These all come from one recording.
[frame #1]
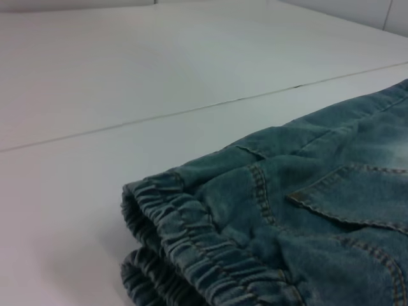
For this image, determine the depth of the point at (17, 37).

The depth is 69.9 cm.

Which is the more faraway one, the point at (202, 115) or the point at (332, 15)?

The point at (332, 15), by depth.

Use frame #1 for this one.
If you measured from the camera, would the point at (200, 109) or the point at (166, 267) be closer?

It's the point at (166, 267).

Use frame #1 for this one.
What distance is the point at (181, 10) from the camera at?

The camera is 100.3 cm from the point at (181, 10).

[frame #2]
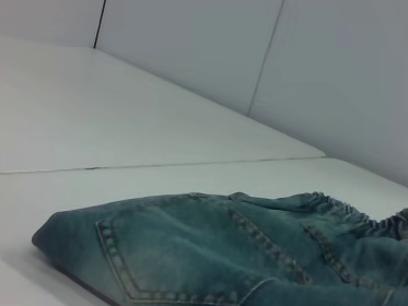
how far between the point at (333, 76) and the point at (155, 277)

It comes to 71.8 cm.

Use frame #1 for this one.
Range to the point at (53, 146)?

About 38.7 cm from the camera.

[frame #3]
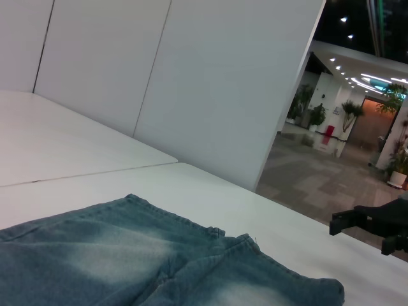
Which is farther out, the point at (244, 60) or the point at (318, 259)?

The point at (244, 60).

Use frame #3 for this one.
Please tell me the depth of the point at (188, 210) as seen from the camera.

Close to 70.5 cm.

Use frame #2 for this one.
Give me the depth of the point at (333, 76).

105.3 cm.

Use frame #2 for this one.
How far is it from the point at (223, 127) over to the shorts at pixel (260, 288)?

I get 63.6 cm.

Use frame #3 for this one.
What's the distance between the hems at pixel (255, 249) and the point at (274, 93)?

approx 47.5 cm

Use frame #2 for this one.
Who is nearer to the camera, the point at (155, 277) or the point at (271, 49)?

The point at (155, 277) is closer to the camera.

